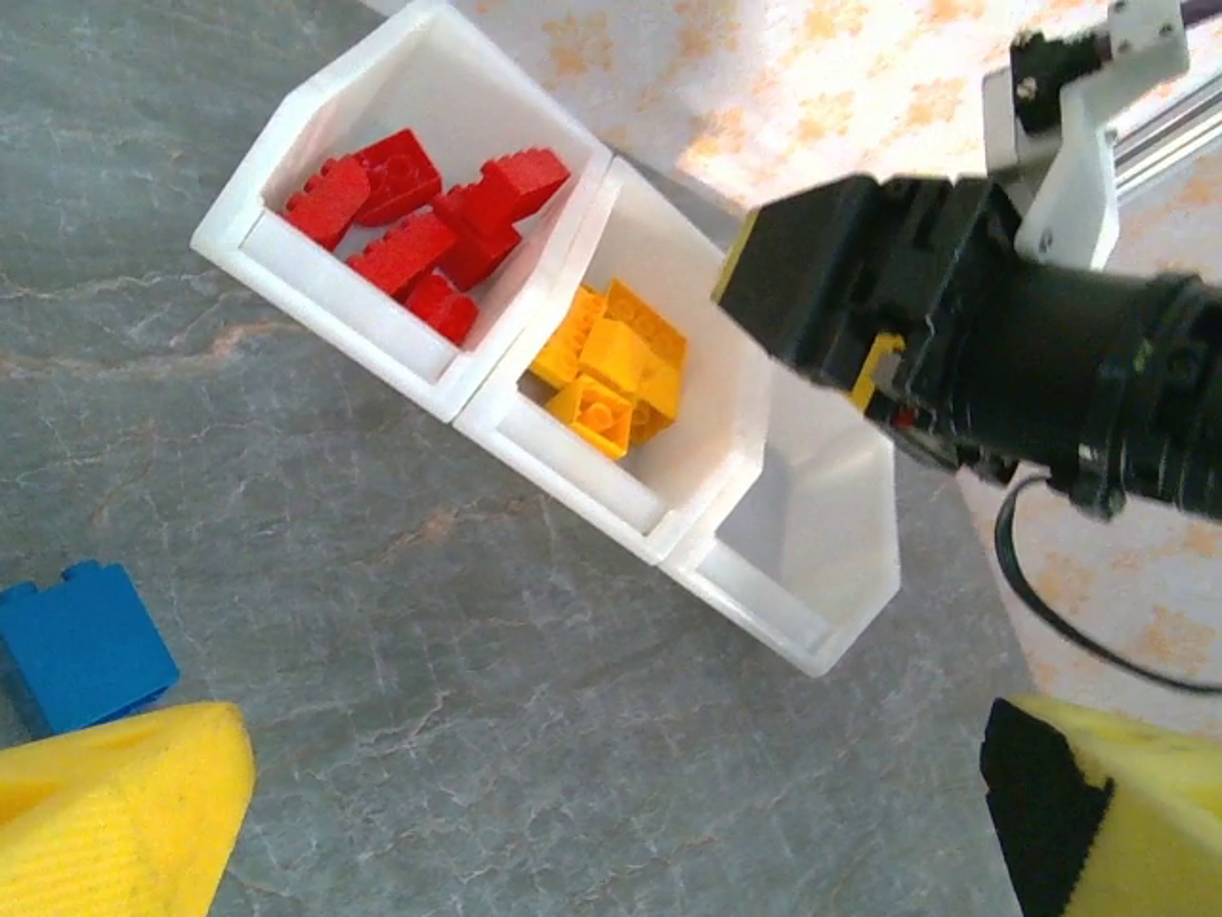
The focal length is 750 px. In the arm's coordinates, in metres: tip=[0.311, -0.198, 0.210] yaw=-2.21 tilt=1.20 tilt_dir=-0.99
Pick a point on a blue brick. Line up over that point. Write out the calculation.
Blue brick: at (86, 660)
Going straight down, the gripper lands at: (179, 876)
Gap right in the image ≈ -0.045 m
Gap up in the image ≈ 0.046 m
Image right, in the arm's axes = (cos(yaw), sin(yaw)) = (cos(-2.21), sin(-2.21)) = (-0.597, -0.803)
Image up, in the arm's axes = (-sin(yaw), cos(yaw)) = (0.803, -0.597)
Move = gap right × image right + gap up × image up = -0.045 × (-0.597, -0.803) + 0.046 × (0.803, -0.597) = (0.064, 0.009) m
Target = tip + move = (0.311, -0.198) + (0.064, 0.009) = (0.375, -0.189) m
Distance to move = √(0.064² + 0.009²) = 0.065 m
Lined up already (within 0.02 m)? 0.065 ≥ 0.02, so no
